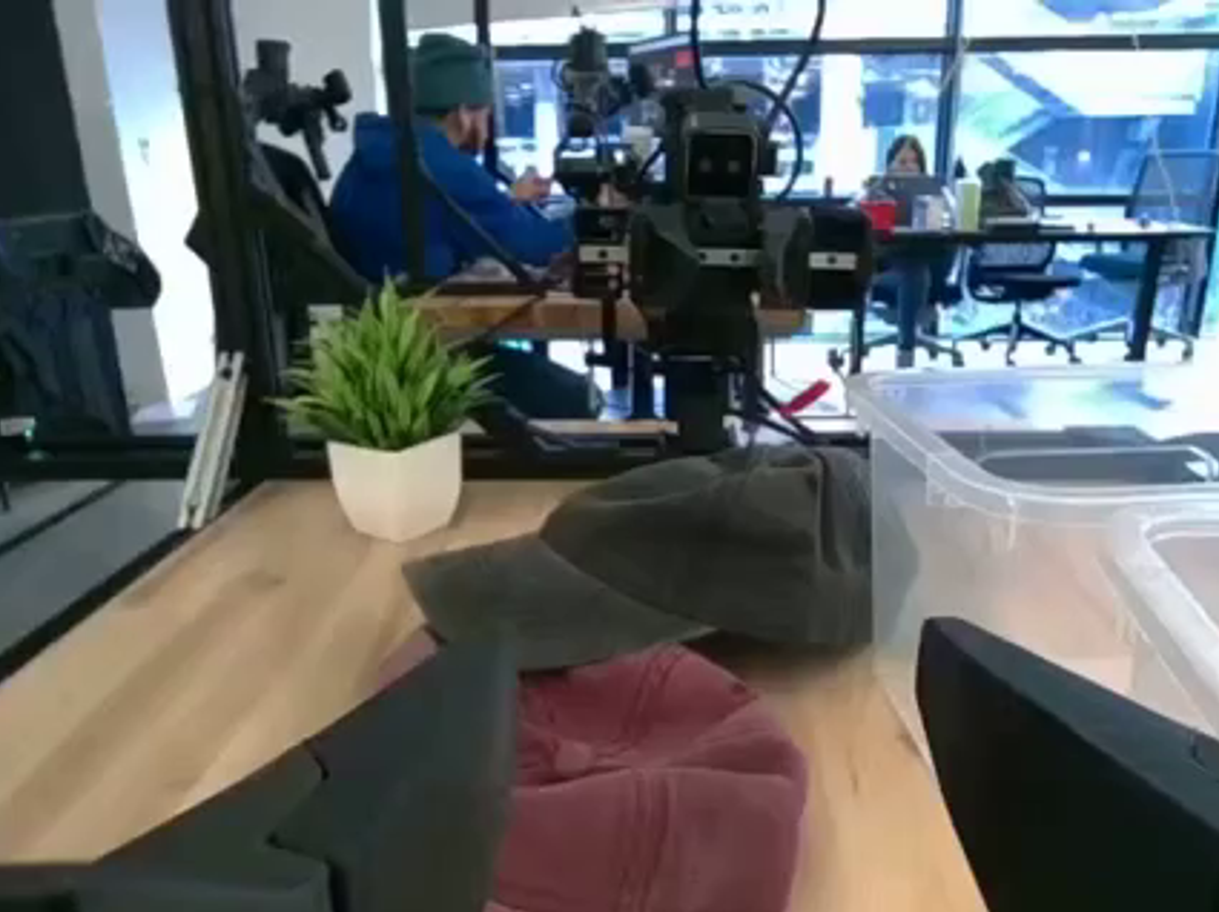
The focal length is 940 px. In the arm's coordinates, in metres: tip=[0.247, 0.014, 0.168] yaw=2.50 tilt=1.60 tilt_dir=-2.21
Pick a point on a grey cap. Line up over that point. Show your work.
Grey cap: at (715, 543)
Where the gripper would land: below the picture
Error right in the picture ≈ 0.016 m
Error up in the picture ≈ 0.335 m
Picture right, in the arm's axes = (cos(yaw), sin(yaw)) = (cos(2.50), sin(2.50)) = (-0.801, 0.598)
Picture up, in the arm's axes = (-sin(yaw), cos(yaw)) = (-0.598, -0.801)
Move = error right * picture right + error up * picture up = 0.016 * (-0.801, 0.598) + 0.335 * (-0.598, -0.801) = (-0.213, -0.259) m
New position = tip + move = (0.247, 0.014) + (-0.213, -0.259) = (0.034, -0.245) m
Length of the move = sqrt((-0.213)^2 + (-0.259)^2) = 0.335 m
Lined up already (within 0.02 m)? 0.335 >= 0.02, so no
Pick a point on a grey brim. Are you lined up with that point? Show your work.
Grey brim: at (503, 589)
Where the gripper would land: below the picture
Error right in the picture ≈ -0.090 m
Error up in the picture ≈ 0.327 m
Picture right, in the arm's axes = (cos(yaw), sin(yaw)) = (cos(2.50), sin(2.50)) = (-0.801, 0.598)
Picture up, in the arm's axes = (-sin(yaw), cos(yaw)) = (-0.598, -0.801)
Move = error right * picture right + error up * picture up = -0.090 * (-0.801, 0.598) + 0.327 * (-0.598, -0.801) = (-0.123, -0.316) m
New position = tip + move = (0.247, 0.014) + (-0.123, -0.316) = (0.124, -0.302) m
Length of the move = sqrt((-0.123)^2 + (-0.316)^2) = 0.339 m
Lined up (within 0.02 m)? 0.339 >= 0.02, so no
